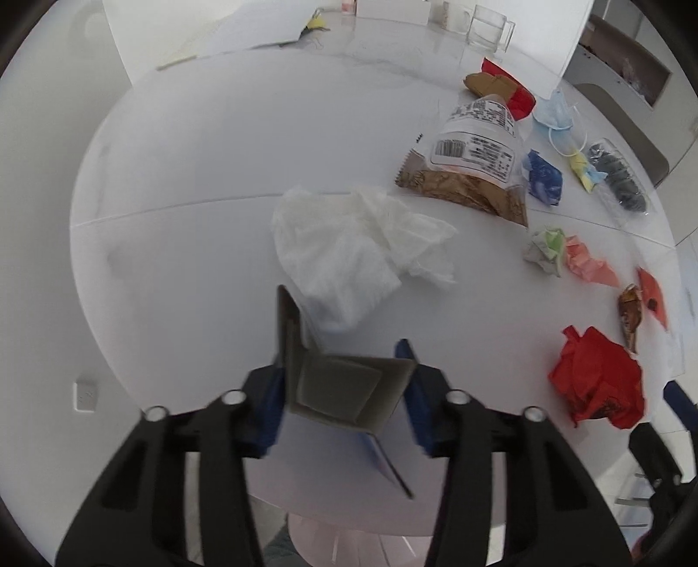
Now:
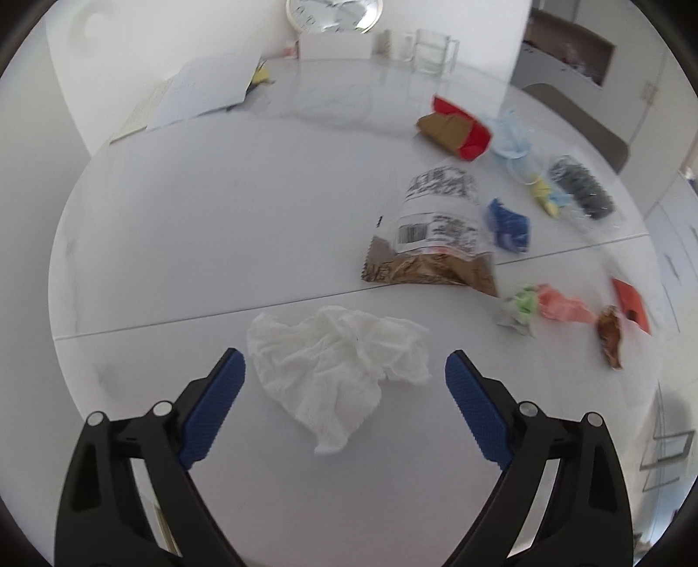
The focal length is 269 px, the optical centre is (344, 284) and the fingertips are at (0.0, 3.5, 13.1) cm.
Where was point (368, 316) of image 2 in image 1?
[401, 204]
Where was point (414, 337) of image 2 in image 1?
[443, 236]
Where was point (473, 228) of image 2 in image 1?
[509, 154]
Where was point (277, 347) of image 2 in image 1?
[303, 216]
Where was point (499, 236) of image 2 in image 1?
[532, 182]
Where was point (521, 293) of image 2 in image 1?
[550, 230]
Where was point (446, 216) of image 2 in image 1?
[484, 139]
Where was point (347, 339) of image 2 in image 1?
[376, 218]
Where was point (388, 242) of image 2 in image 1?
[425, 158]
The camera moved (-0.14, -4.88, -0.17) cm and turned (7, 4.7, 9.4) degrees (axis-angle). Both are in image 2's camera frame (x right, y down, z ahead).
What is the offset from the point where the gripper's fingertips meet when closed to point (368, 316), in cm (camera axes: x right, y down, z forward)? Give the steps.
In image 1: (401, 204)
Lens distortion: small
Without the rotation = (401, 204) rotated by (-7, -4.7, -9.4) degrees = (366, 233)
Shift in y = 233 - 316 = -83 px
Pixels from centre = 233 - 284 = -51 px
Depth = (focal length * move down - pixels from centre * move ahead) / shift = (269 * (-4.88) - (-51) * (-0.17)) / (-83) = (-1312.72 - 8.67) / (-83) = -1321.39 / (-83) = 15.9 cm
Right of the camera = (x - centre x) * depth / focal length = (368 - 344) * 15.9 / 269 = 1.4 cm
Down from the camera = (y - centre y) * depth / focal length = (316 - 284) * 15.9 / 269 = 1.9 cm
Offset = (right, down, depth) - fingertips = (1.4, 1.9, 15.9) - (0.0, 3.5, 13.1) = (1.4, -1.6, 2.8) cm
Between the fingers? no
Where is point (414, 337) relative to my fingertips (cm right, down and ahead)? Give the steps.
In image 1: (443, 236)
Lens distortion: small
Without the rotation = (443, 236) rotated by (-7, -4.7, -9.4) degrees = (411, 257)
Shift in y = 257 - 337 = -80 px
Pixels from centre = 257 - 284 = -27 px
Depth = (focal length * move down - pixels from centre * move ahead) / shift = (269 * (-4.88) - (-27) * (-0.17)) / (-80) = (-1312.72 - 4.59) / (-80) = -1317.31 / (-80) = 16.5 cm
Right of the camera ≈ 4.4 cm
Down from the camera ≈ 3.4 cm
Offset = (right, down, depth) - fingertips = (4.4, 3.4, 16.5) - (0.0, 3.5, 13.1) = (4.4, -0.1, 3.4) cm
Between the fingers? no
